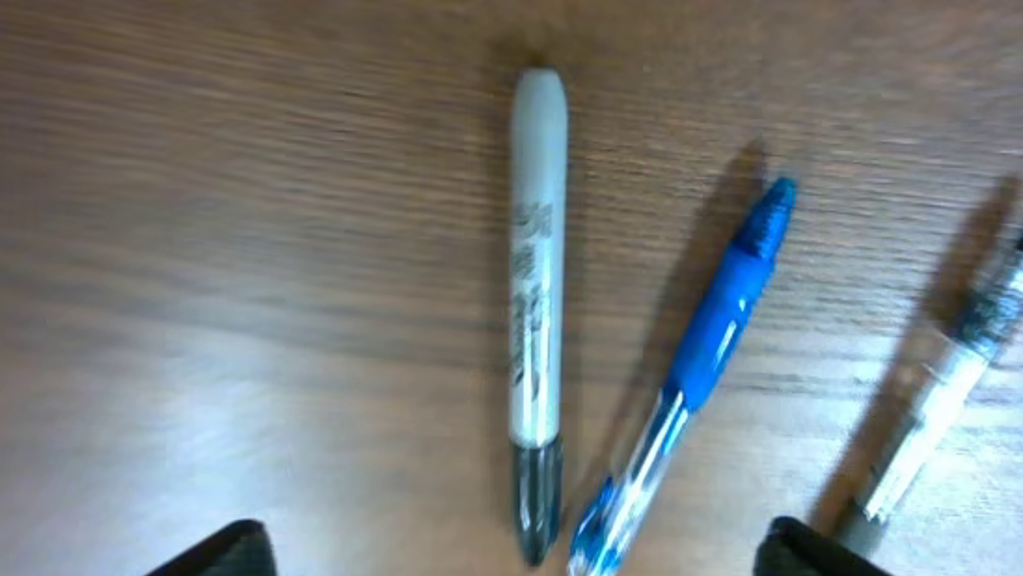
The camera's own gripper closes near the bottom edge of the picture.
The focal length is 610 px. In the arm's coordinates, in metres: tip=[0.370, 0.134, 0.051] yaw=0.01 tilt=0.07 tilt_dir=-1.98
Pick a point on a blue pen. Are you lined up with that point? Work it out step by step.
Blue pen: pixel (612, 519)
Where the gripper would land: (528, 369)
Error right in the image ≈ 0.024 m
Error up in the image ≈ -0.054 m
Image right, in the arm's axes = (cos(yaw), sin(yaw)) = (cos(0.01), sin(0.01)) = (1.000, 0.010)
Image up, in the arm's axes = (-sin(yaw), cos(yaw)) = (-0.010, 1.000)
Move = error right × image right + error up × image up = 0.024 × (1.000, 0.010) + (-0.054) × (-0.010, 1.000) = (0.025, -0.054) m
New position = tip + move = (0.370, 0.134) + (0.025, -0.054) = (0.395, 0.080) m
Distance to move = √(0.025² + (-0.054)²) = 0.060 m
Lined up (within 0.02 m)? 0.060 ≥ 0.02, so no
